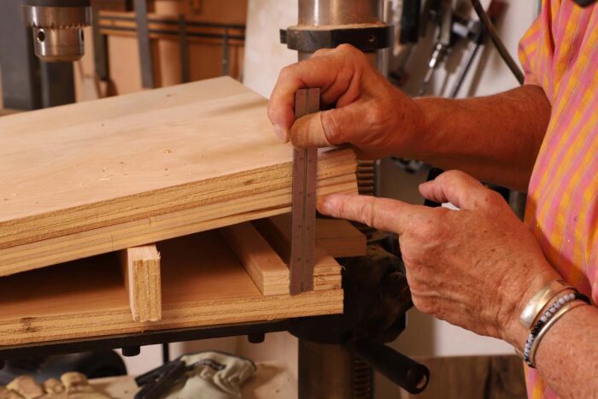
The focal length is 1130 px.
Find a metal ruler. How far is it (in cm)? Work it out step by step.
Pixel: (304, 202)
Edges: (299, 292), (307, 89)
Span in the image = sqrt((307 - 299)^2 + (292 - 89)^2) = 203 px
Physical span ≈ 15.3 cm
Depth = focal length * physical span / span in the image = 1130 * 15.3 / 203 = 85.2 cm
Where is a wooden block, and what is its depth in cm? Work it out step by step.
Pixel: (283, 249)
Edges: (260, 220), (340, 284)
Span in the image = sqrt((340 - 260)^2 + (284 - 220)^2) = 102 px
Physical span ≈ 8.2 cm
Depth = focal length * physical span / span in the image = 1130 * 8.2 / 102 = 90.8 cm
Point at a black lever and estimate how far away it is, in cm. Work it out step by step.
Pixel: (393, 365)
Edges: (354, 342), (427, 385)
Span in the image = sqrt((427 - 354)^2 + (385 - 342)^2) = 85 px
Physical span ≈ 6.8 cm
Depth = focal length * physical span / span in the image = 1130 * 6.8 / 85 = 90.4 cm
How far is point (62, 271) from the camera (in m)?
0.902
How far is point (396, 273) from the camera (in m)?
0.940
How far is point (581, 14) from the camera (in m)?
0.923
